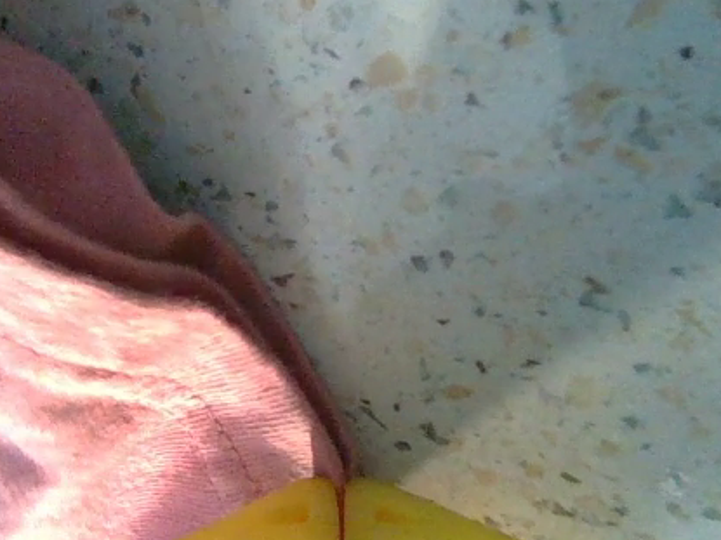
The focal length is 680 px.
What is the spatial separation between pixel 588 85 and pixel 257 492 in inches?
2.76

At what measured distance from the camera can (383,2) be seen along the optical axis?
0.234ft

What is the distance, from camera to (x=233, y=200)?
0.282 feet

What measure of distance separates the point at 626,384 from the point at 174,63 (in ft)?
0.21

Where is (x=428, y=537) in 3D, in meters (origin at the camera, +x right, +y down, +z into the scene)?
(0.007, 0.029, 0.074)

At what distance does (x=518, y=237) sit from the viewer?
0.247 ft

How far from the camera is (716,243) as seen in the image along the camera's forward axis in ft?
0.23

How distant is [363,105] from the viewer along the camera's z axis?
76 mm

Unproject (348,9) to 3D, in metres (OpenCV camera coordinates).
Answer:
(-0.001, -0.028, 0.073)

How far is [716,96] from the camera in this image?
64 millimetres

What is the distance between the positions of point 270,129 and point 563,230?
0.04m

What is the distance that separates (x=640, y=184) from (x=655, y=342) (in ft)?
0.06

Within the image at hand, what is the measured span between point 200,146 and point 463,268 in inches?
1.41

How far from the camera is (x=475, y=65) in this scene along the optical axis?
2.78 inches

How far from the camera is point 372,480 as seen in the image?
9.1 centimetres

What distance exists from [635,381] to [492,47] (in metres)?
0.04

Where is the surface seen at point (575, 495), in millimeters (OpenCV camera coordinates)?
(26, 28, 84)

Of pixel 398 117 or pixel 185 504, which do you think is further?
pixel 185 504

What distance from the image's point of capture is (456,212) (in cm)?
7.7

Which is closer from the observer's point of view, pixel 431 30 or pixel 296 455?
pixel 431 30
